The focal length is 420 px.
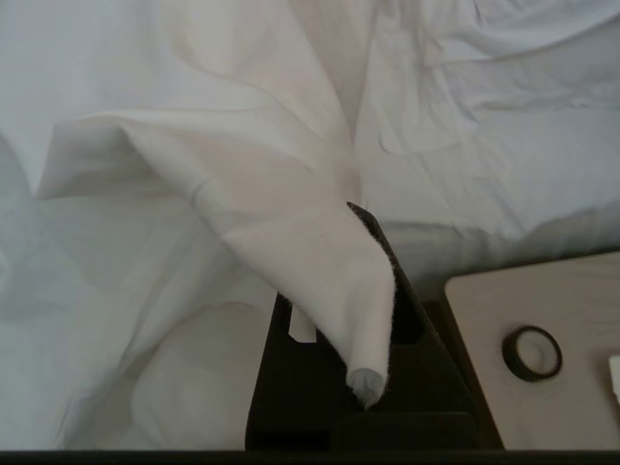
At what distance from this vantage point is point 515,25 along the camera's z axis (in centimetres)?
45.1

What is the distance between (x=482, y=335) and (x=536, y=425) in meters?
0.10

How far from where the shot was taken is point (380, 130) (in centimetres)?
47.3

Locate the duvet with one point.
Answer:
(279, 258)

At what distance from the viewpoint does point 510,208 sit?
49.5 cm

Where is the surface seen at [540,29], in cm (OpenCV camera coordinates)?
(24.7, -21.8, 44.8)

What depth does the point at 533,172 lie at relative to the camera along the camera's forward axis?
19.83 inches

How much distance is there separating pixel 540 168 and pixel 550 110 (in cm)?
9.0

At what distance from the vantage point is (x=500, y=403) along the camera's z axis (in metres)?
0.42

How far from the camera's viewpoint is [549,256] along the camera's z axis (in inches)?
22.23

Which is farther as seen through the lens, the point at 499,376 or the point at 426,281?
the point at 426,281

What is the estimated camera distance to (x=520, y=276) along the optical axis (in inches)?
19.83

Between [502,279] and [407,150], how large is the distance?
0.631 ft

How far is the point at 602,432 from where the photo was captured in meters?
0.42

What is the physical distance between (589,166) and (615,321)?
190 mm

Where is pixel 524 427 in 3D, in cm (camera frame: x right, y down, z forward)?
(21.2, 19.3, 41.2)
